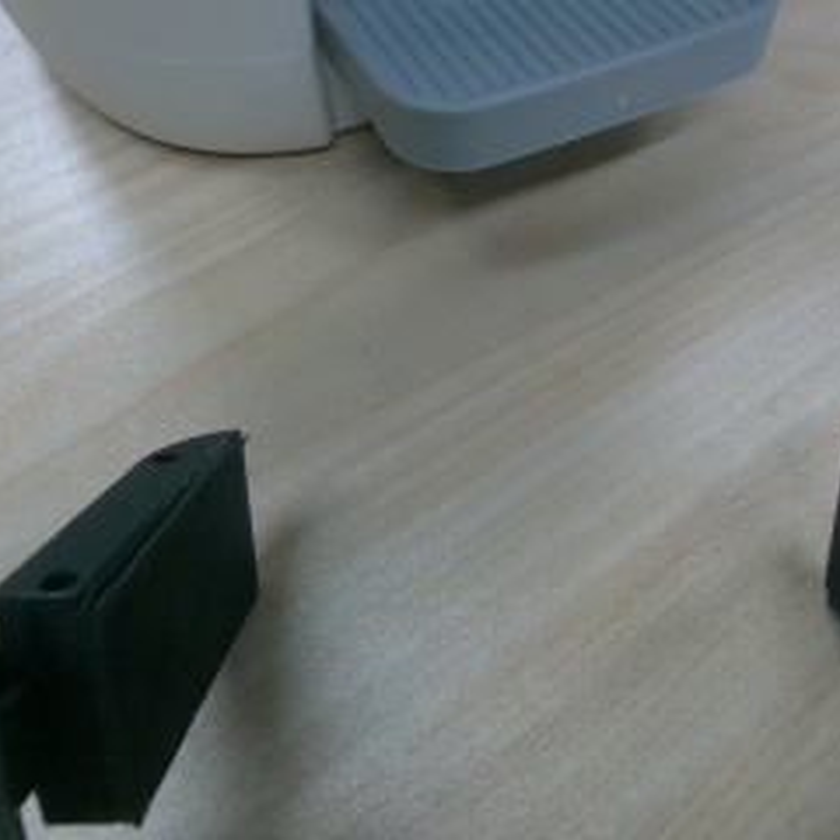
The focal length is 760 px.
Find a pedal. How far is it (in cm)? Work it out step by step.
Location: (537, 68)
Opposite edges: (348, 85), (715, 85)
Span in pixels = 715 - 348 = 367 px
True span: about 5.8 cm
Depth = focal length * true span / span in pixels = 760 * 5.8 / 367 = 12.0 cm
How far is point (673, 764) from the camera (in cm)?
9.5
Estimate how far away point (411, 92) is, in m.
0.109
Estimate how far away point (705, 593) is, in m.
0.106
